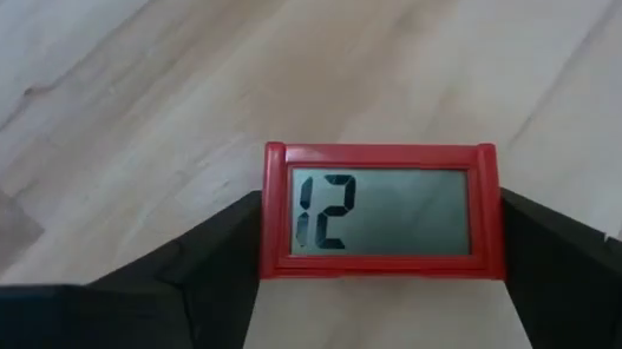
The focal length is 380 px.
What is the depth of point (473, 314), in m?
0.11
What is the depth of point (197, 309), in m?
0.07
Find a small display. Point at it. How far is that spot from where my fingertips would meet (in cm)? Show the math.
Where the fingertips would meet: at (382, 208), depth ≈ 11.0 cm
Small display: at (366, 211), depth ≈ 10.0 cm
Ahead = object depth − fingertip depth = 10.0 − 11.0 = -1.0 cm
Right of the fingertips ≈ -0.5 cm
Down from the fingertips ≈ -0.1 cm
Straight-line distance = √(ahead² + right² + down²) = √((-1.0)² + (-0.5)² + (-0.1)²) = 1.1 cm
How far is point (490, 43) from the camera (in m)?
0.13
